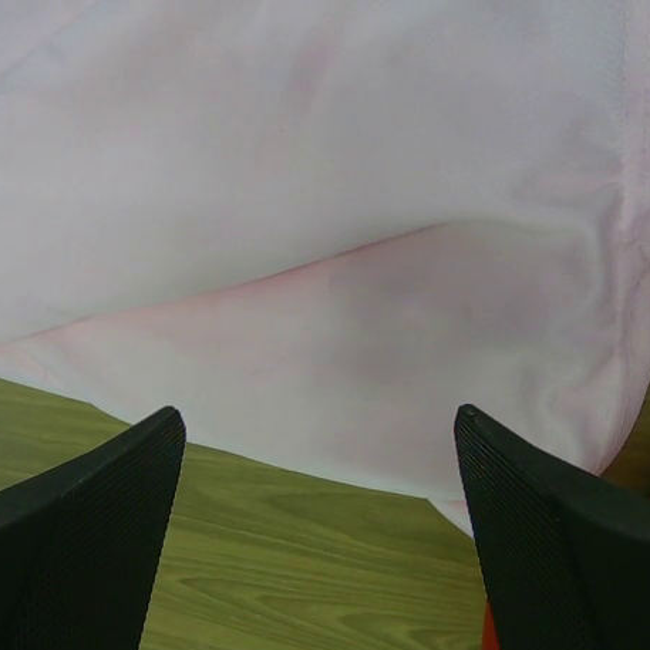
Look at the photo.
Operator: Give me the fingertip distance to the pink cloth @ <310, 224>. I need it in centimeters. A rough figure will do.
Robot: 9 centimetres.
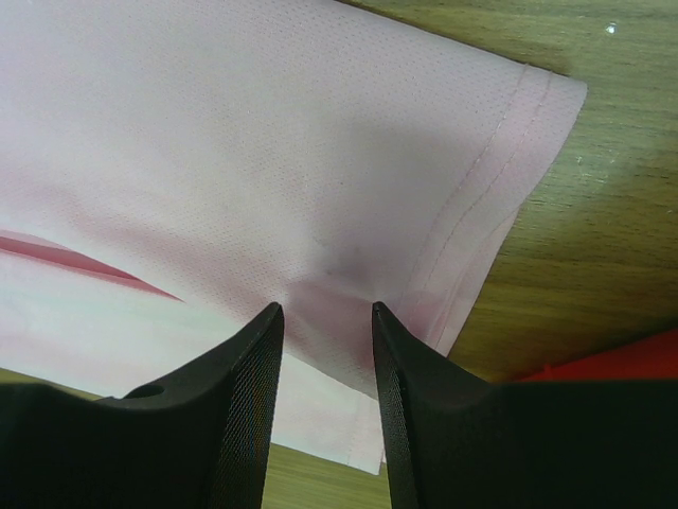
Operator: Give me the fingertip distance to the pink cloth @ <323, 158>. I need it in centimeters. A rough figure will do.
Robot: 5 centimetres.
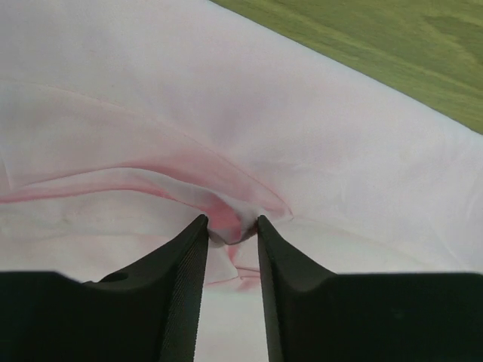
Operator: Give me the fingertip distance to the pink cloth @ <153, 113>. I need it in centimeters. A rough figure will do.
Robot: 8 centimetres.
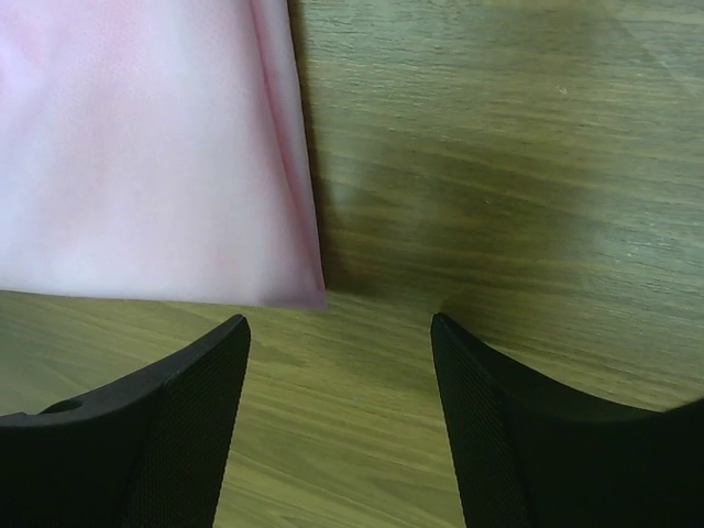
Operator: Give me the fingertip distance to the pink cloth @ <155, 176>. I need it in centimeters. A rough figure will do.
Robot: 8 centimetres.
